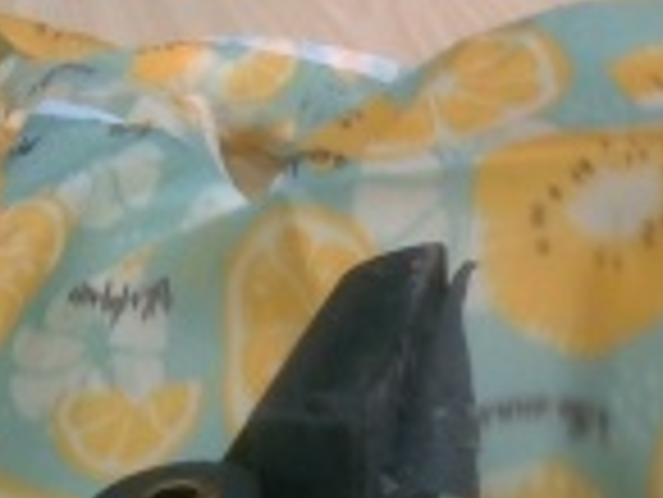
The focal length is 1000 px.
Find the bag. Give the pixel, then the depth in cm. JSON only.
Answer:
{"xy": [299, 253], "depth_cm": 18.1}

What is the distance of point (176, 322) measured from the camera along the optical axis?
0.21 meters

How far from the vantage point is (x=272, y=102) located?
0.32m

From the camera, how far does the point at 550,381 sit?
146 mm

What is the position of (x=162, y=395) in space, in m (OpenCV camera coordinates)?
(-0.031, 0.028, 0.204)

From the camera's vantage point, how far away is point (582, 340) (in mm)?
146

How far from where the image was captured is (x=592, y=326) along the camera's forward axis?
14.5 centimetres

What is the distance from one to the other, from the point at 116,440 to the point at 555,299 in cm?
9.6

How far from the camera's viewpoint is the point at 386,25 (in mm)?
426

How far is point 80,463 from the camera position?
0.21 meters

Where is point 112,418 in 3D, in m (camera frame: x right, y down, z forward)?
(-0.040, 0.033, 0.207)

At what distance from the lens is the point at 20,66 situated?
348 mm
